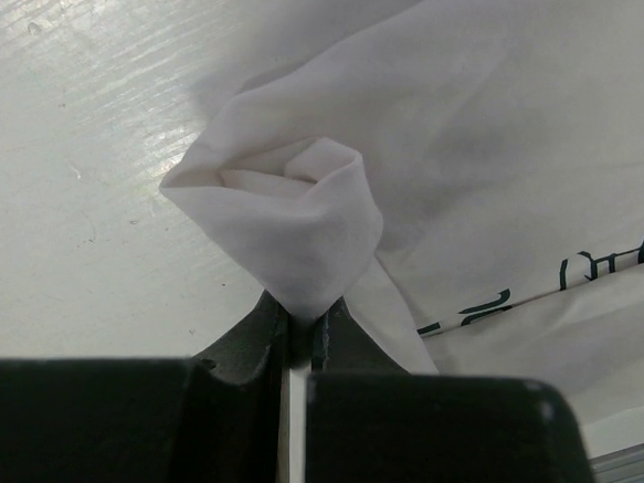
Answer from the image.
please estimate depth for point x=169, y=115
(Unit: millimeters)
117
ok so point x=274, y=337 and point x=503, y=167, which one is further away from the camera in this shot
point x=503, y=167
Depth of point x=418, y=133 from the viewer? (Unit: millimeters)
127
